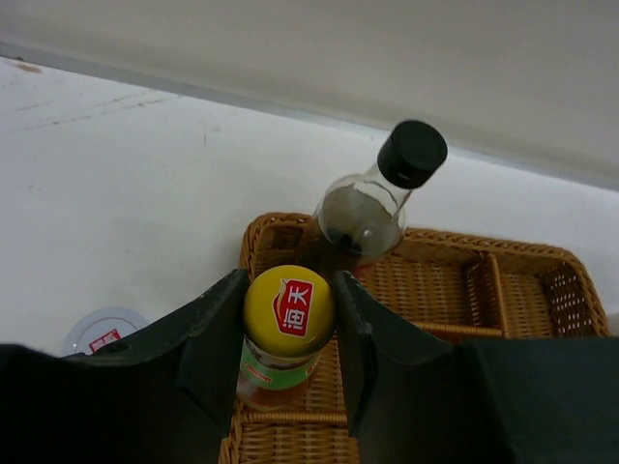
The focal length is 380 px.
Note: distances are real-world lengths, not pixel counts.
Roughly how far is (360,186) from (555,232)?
0.432 m

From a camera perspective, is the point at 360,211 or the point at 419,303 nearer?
the point at 360,211

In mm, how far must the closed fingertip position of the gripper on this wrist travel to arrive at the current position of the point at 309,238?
161

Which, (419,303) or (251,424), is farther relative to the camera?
(419,303)

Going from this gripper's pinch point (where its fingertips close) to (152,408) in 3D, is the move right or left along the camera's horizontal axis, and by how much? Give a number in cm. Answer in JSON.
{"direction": "left", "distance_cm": 1.7}

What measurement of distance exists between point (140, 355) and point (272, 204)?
394 millimetres

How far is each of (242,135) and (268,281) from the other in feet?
1.290

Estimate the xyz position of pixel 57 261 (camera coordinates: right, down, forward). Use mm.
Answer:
(-250, 25, 381)

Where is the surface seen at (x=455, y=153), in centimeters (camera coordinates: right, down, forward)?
(22.7, -12.5, 55.8)

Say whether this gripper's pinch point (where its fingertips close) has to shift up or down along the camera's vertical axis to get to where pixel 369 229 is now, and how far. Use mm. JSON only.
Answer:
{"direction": "up", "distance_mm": 22}

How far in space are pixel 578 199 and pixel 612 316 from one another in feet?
0.596

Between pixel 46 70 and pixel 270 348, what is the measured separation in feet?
1.763

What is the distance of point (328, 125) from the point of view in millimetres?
530

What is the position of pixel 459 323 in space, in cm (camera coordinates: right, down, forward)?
(18.1, 9.9, 43.0)

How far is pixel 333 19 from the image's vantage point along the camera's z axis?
42.6cm

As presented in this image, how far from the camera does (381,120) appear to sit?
0.559m

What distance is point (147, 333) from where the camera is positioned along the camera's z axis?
0.276 ft

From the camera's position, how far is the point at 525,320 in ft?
1.468

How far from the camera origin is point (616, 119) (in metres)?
0.506

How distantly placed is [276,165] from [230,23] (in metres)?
0.176

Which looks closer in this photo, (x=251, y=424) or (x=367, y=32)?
(x=251, y=424)

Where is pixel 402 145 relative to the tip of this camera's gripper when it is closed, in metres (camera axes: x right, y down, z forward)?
(0.056, -0.063, 0.041)

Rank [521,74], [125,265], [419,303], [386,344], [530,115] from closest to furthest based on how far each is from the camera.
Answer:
1. [386,344]
2. [125,265]
3. [419,303]
4. [521,74]
5. [530,115]

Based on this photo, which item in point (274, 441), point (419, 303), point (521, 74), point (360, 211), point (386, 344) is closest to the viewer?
point (386, 344)

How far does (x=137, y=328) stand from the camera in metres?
0.282

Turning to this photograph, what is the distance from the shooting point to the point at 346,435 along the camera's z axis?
0.357 metres

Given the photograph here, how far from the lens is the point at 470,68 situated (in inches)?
18.19
